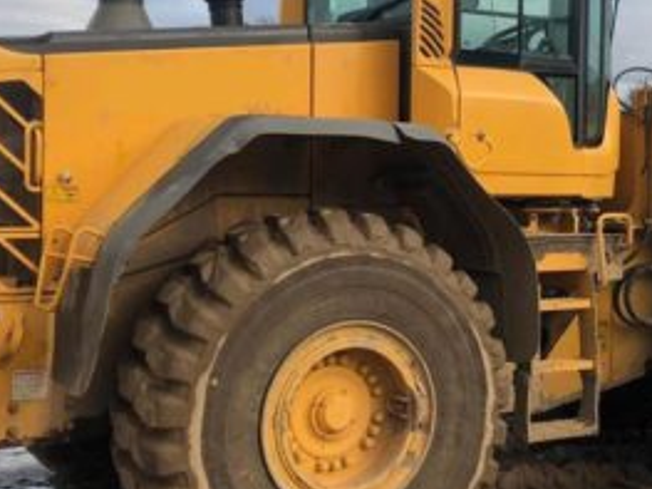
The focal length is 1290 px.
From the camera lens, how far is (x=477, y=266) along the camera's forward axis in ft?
17.0

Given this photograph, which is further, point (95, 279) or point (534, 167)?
point (534, 167)

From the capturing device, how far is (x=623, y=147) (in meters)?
6.12

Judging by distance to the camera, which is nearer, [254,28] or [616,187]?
[254,28]

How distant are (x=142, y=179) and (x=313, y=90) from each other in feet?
2.87

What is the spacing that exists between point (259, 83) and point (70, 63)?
0.69 meters

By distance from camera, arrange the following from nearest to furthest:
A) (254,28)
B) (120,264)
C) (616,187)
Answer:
(120,264) < (254,28) < (616,187)

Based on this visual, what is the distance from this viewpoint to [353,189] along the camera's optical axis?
5.10 metres

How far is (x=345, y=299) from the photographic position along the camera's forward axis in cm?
445

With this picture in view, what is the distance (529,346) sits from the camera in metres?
5.09

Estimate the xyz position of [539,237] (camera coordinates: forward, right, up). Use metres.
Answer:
(5.34, 0.89, 0.03)

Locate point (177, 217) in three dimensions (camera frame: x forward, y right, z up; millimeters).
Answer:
(4666, -525, 99)

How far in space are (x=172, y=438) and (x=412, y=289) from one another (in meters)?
0.99

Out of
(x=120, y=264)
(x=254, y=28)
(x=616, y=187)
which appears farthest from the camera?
(x=616, y=187)

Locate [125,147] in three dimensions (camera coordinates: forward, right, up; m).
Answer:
(4.65, -0.71, 0.34)

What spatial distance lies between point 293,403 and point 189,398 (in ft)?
1.47

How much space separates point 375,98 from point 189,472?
1.74 m

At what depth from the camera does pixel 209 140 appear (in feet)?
14.3

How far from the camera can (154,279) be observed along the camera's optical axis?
461 cm

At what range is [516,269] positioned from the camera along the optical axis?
5.04m

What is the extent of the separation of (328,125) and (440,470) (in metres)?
1.30

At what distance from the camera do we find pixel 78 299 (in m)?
4.22

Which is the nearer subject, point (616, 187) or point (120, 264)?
point (120, 264)
